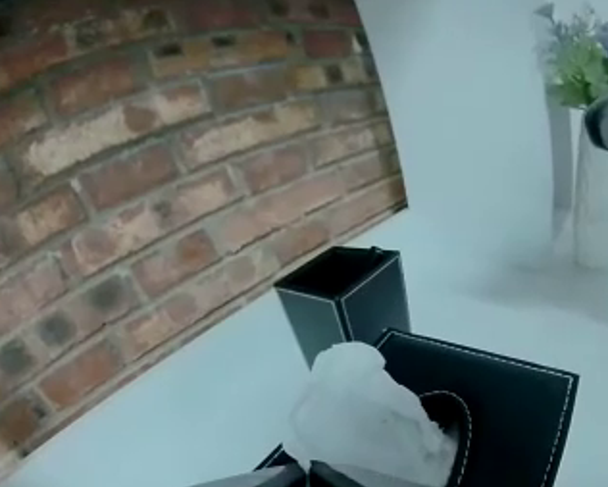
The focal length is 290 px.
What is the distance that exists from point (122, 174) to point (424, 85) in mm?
401

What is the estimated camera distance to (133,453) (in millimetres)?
220

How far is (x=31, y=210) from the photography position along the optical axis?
0.245 metres

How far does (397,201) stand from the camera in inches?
23.23

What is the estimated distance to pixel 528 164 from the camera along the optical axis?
0.322 metres

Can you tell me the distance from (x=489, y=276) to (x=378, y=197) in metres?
0.251

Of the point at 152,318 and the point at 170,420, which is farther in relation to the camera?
the point at 152,318

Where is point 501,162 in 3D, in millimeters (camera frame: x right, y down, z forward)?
(253, -116, 348)

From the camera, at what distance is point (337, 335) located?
0.223 metres

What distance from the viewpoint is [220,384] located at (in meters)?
0.282

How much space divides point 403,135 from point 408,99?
5.6 centimetres

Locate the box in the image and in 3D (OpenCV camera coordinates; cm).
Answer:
[508,430], at (9.3, 7.7, 9.6)

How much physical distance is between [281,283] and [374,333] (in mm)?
98

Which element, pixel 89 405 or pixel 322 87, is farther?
pixel 322 87

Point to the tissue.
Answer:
(364,407)

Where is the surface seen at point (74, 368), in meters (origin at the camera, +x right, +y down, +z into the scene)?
(-0.276, 0.134, 0.265)

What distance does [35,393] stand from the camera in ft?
0.765

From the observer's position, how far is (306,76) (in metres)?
0.446

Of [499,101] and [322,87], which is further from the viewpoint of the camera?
[322,87]
